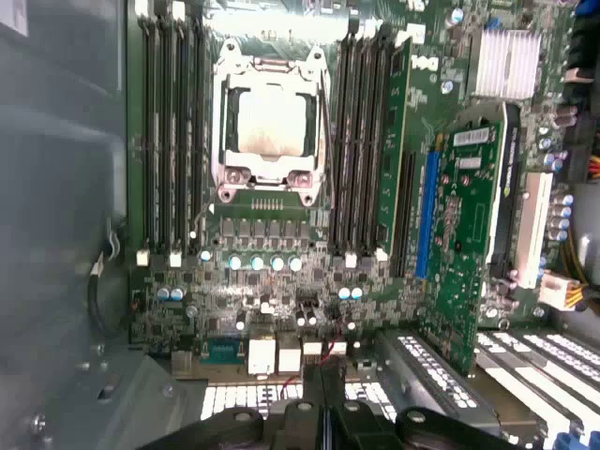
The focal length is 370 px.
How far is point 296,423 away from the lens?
93 mm

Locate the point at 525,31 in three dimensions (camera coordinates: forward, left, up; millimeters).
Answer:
(254, -157, 137)

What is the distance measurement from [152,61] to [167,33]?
0.018 metres

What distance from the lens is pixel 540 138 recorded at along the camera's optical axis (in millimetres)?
274

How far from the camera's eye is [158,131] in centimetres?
22.3

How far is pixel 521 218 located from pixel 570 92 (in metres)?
0.095

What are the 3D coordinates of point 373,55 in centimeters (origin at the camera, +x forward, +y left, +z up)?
(23.2, -4.7, 10.9)

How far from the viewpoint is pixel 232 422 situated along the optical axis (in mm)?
94

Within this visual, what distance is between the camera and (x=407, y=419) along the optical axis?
0.098 metres

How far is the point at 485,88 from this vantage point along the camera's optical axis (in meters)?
0.257

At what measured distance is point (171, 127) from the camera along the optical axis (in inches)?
8.80

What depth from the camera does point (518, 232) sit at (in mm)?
277
